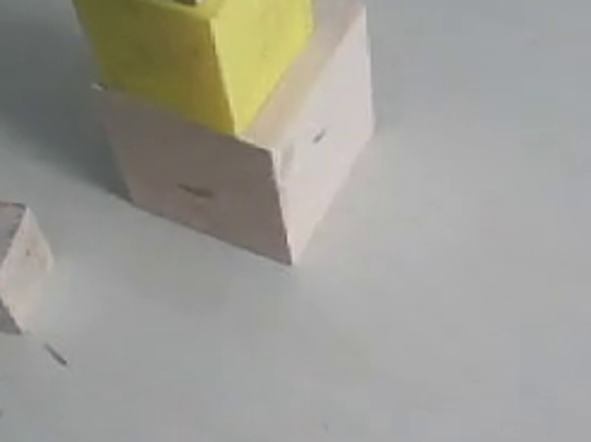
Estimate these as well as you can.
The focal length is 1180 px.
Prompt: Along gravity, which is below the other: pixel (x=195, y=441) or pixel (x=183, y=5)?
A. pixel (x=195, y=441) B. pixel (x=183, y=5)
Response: A. pixel (x=195, y=441)

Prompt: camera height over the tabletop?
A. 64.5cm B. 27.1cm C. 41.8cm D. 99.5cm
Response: C. 41.8cm

